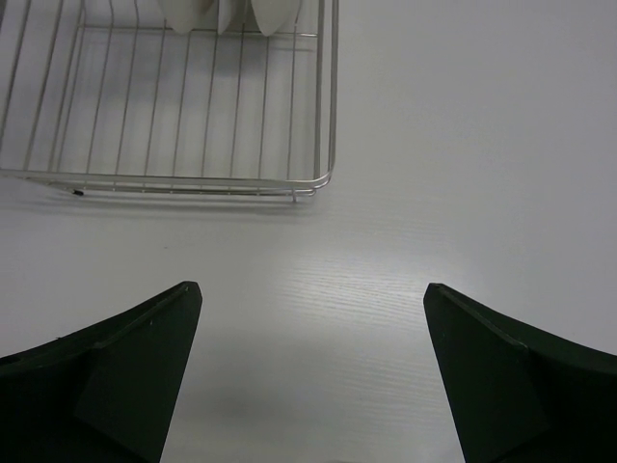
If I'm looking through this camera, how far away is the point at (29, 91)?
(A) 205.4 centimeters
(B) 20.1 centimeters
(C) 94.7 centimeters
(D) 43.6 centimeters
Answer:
D
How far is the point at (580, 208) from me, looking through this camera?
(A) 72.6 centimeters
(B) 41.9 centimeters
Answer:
B
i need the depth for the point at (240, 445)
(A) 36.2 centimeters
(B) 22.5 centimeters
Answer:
A
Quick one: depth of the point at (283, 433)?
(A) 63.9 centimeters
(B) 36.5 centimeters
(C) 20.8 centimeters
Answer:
B
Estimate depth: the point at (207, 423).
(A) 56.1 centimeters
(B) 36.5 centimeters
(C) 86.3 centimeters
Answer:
B
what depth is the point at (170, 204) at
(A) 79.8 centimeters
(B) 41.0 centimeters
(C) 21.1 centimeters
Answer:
B
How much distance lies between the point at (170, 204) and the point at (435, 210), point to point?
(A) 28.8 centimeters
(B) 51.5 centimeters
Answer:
A
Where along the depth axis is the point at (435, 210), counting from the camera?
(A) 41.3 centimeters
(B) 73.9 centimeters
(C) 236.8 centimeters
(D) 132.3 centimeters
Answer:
A
